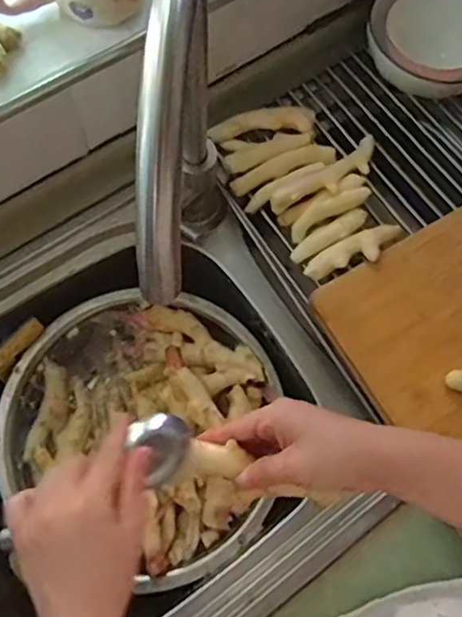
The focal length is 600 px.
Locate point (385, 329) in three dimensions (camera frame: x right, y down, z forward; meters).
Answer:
(0.152, 0.017, 0.602)

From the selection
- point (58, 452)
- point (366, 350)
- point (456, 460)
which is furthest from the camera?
point (58, 452)

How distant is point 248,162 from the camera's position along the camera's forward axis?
65.6 centimetres

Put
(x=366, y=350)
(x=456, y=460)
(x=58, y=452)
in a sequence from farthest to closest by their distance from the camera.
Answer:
(x=58, y=452), (x=366, y=350), (x=456, y=460)

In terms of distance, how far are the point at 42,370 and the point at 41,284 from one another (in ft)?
0.311

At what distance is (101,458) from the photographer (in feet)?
1.342

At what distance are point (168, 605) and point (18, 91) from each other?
50.8cm

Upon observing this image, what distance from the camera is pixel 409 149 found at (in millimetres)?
700

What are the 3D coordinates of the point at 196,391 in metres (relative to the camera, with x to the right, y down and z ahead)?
(-0.036, 0.081, 0.630)

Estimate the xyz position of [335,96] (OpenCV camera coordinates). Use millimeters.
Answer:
(128, -261, 715)

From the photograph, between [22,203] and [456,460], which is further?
[22,203]

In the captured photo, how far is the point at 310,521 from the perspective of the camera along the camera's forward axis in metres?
0.584

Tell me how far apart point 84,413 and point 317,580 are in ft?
0.951

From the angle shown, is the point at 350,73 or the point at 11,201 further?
the point at 350,73

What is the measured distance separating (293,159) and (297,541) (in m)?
0.383

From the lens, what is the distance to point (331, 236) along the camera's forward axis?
2.092 ft

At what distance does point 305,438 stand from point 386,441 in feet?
0.177

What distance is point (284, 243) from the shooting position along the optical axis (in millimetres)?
652

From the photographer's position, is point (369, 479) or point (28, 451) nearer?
point (369, 479)

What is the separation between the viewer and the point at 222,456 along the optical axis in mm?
454

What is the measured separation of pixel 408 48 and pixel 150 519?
600 millimetres

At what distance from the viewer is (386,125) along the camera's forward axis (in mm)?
706

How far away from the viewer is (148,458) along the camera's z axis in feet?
1.389
